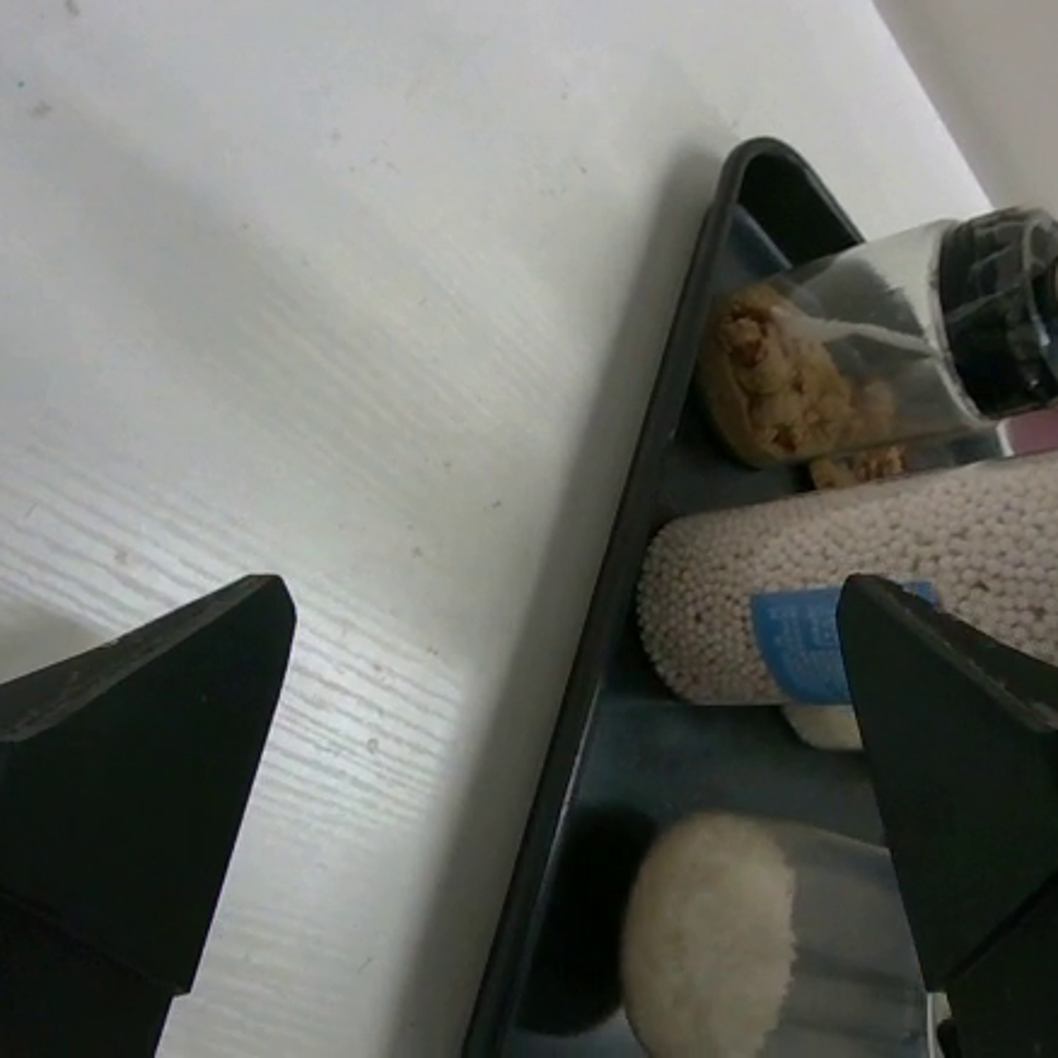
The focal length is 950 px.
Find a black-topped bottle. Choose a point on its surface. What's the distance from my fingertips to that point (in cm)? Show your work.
Where the fingertips would meet: at (560, 596), depth ≈ 14.9 cm
Black-topped bottle: at (950, 327), depth ≈ 25.7 cm
Ahead = object depth − fingertip depth = 25.7 − 14.9 = 10.8 cm
Right of the fingertips ≈ 10.3 cm
Down from the fingertips ≈ -6.2 cm
Straight-line distance = √(ahead² + right² + down²) = √(10.8² + 10.3² + (-6.2)²) = 16.2 cm
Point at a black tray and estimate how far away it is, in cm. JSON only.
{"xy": [638, 757], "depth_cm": 26.7}
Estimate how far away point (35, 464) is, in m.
0.168
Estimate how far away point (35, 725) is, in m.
0.090
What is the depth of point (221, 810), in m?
0.128
